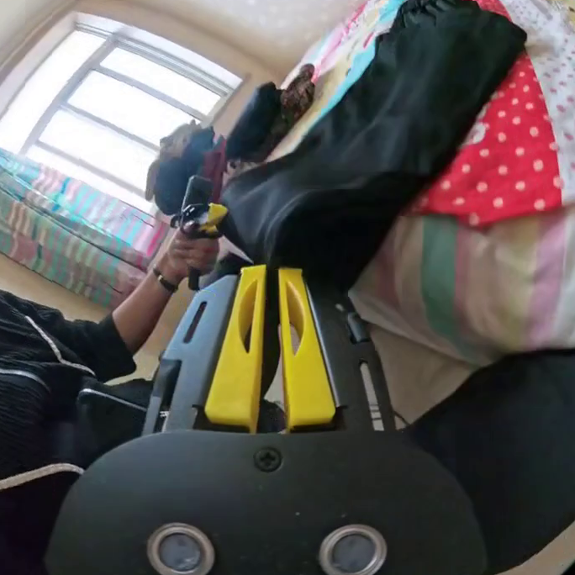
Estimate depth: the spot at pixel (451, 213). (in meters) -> About 0.157 metres.
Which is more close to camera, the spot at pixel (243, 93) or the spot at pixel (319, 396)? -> The spot at pixel (319, 396).
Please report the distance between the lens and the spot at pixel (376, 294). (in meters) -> About 0.267 metres.
